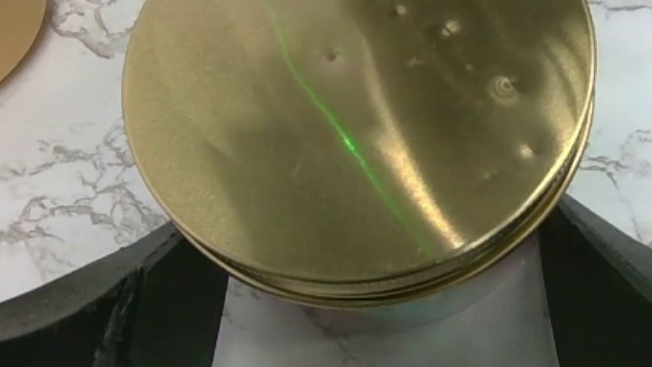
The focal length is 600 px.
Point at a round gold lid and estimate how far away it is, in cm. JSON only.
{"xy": [362, 63], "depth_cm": 10.0}
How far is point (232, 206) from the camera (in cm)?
9.3
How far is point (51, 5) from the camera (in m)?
0.204
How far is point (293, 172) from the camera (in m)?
0.094
